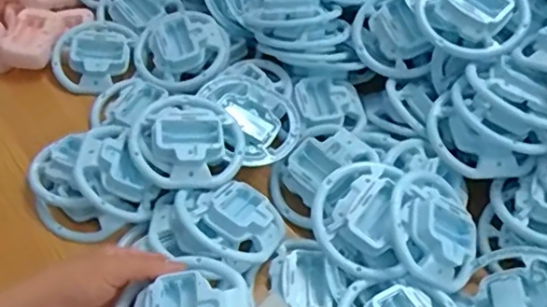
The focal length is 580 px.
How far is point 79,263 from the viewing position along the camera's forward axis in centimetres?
39.1

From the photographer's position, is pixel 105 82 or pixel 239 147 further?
pixel 105 82

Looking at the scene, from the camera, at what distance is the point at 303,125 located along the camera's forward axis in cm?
58.3

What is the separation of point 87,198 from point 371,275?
255 millimetres

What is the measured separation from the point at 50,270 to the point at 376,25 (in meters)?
0.406

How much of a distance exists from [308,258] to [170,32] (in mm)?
305

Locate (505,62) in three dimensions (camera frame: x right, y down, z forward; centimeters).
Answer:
(21.0, -8.3, 55.3)

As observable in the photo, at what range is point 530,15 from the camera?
22.51 inches

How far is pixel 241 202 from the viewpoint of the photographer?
522 mm

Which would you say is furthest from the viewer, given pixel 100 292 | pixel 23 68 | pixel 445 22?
pixel 23 68

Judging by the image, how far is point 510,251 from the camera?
515mm

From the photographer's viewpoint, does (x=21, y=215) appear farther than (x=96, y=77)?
No

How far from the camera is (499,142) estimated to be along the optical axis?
0.532 metres

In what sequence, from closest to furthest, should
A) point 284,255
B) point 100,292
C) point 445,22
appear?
point 100,292 < point 284,255 < point 445,22

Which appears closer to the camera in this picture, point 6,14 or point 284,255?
point 284,255

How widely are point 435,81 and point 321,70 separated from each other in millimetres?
113

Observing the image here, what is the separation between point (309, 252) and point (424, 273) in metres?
0.096

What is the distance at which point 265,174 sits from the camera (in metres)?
0.577

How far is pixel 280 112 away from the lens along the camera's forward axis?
598 millimetres

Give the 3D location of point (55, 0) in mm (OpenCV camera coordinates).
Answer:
(-266, -186, 704)

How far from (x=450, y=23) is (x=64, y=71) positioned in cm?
41.2

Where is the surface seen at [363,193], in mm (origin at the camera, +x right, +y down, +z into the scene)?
(74, 34, 490)

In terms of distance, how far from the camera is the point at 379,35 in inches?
24.49
